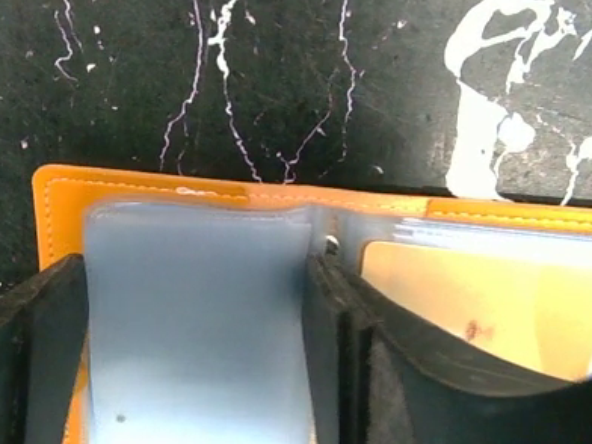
Estimate depth: the point at (227, 59).
[A] 14.8 inches
[B] 8.9 inches
[C] 5.4 inches
[D] 24.5 inches
C

how about the point at (580, 38), is it farther than 4 inches from the camera
[A] Yes
[B] No
A

please estimate depth for the point at (586, 198)
[A] 3.5 inches
[B] 9.0 inches
[C] 5.6 inches
C

Range to the point at (150, 278)?
[A] 5.7 inches
[B] 12.5 inches
[C] 1.2 inches
[D] 2.6 inches
A

In this picture, how far from the camera is the point at (106, 259)?
[A] 5.7 inches
[B] 3.0 inches
A

Please report the distance between the lens and the point at (0, 30).
[A] 10.0 inches
[B] 5.4 inches
B

